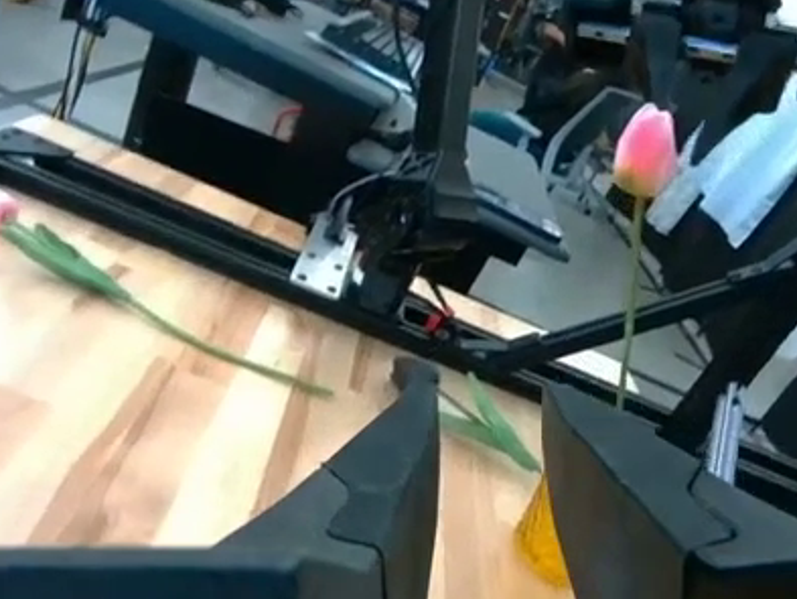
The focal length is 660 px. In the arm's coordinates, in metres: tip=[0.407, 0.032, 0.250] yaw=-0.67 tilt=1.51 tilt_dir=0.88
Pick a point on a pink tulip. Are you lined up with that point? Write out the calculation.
Pink tulip: pixel (645, 145)
Spot straight below the gripper: below the image
Offset right in the image ≈ 0.094 m
Offset up in the image ≈ 0.262 m
Image right, in the arm's axes = (cos(yaw), sin(yaw)) = (cos(-0.67), sin(-0.67)) = (0.784, -0.621)
Image up, in the arm's axes = (-sin(yaw), cos(yaw)) = (0.621, 0.784)
Move = offset right * image right + offset up * image up = 0.094 * (0.784, -0.621) + 0.262 * (0.621, 0.784) = (0.236, 0.147) m
Goal = tip + move = (0.407, 0.032) + (0.236, 0.147) = (0.643, 0.179) m
Length of the move = sqrt(0.236^2 + 0.147^2) = 0.278 m
Lined up (within 0.02 m)? 0.278 >= 0.02, so no
